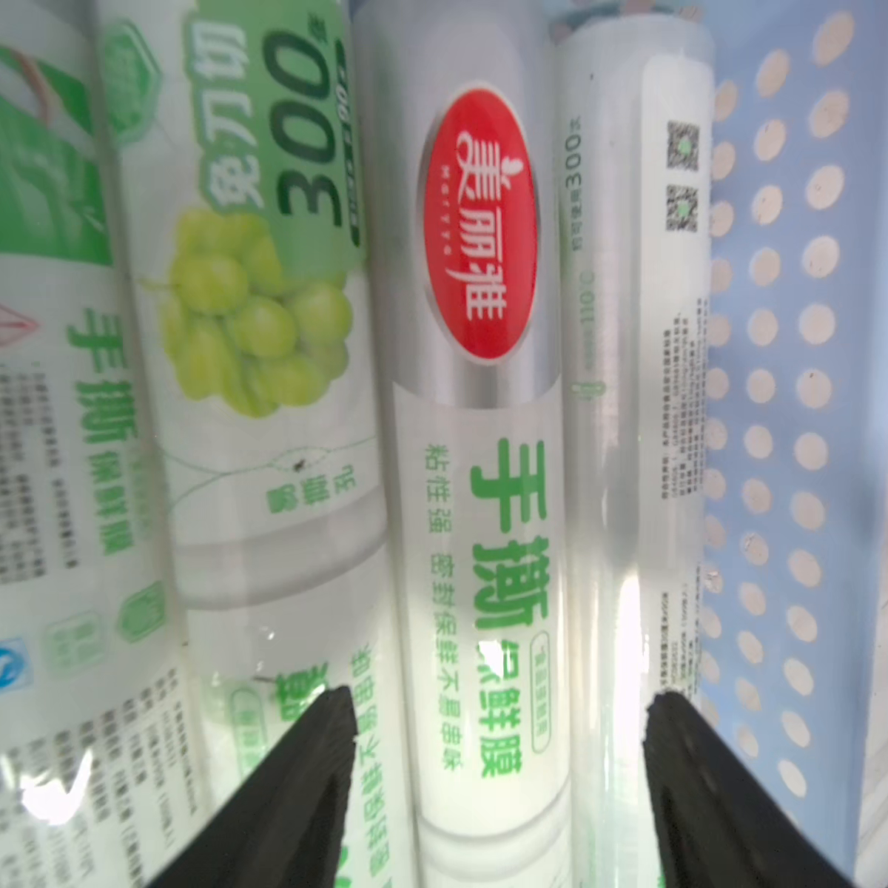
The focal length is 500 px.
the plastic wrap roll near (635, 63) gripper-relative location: Right by 3.1 centimetres / up by 11.0 centimetres / forward by 8.7 centimetres.
